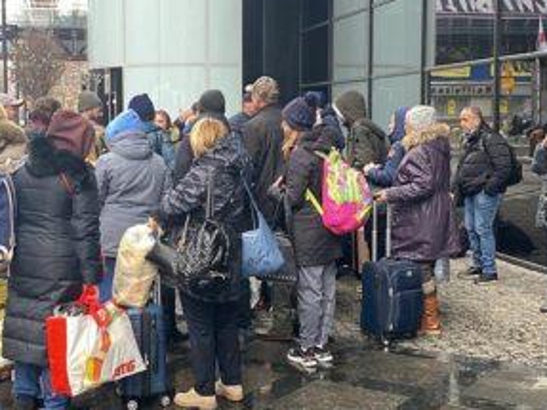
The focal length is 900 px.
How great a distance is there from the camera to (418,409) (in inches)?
214

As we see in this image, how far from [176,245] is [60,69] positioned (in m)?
39.9

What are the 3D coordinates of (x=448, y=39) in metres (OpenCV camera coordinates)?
(2.28, -2.16, 11.85)

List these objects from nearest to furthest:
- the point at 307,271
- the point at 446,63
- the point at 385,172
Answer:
1. the point at 307,271
2. the point at 385,172
3. the point at 446,63

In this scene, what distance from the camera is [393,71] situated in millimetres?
13584

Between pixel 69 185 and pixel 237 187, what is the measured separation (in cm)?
97

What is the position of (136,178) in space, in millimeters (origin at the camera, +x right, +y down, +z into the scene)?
(-919, -178, 6001)

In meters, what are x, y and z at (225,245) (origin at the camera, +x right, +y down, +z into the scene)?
(-0.27, 0.23, 5.11)

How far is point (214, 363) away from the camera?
543cm

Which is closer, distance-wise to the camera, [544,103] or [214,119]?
[214,119]

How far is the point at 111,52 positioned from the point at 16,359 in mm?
16734

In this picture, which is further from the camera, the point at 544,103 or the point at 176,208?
the point at 544,103

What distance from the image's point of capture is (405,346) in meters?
6.86

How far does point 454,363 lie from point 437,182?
4.40ft

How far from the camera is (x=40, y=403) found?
17.8 feet

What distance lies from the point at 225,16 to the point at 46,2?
2855cm

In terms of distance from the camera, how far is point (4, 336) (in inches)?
201

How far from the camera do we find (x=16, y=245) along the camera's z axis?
5.06m

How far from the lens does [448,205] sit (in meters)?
6.88

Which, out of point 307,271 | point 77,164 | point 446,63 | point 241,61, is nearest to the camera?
point 77,164

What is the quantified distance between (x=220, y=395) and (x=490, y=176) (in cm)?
438

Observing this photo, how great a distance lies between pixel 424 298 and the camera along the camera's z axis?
7081 millimetres

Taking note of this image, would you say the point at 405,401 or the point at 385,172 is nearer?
the point at 405,401
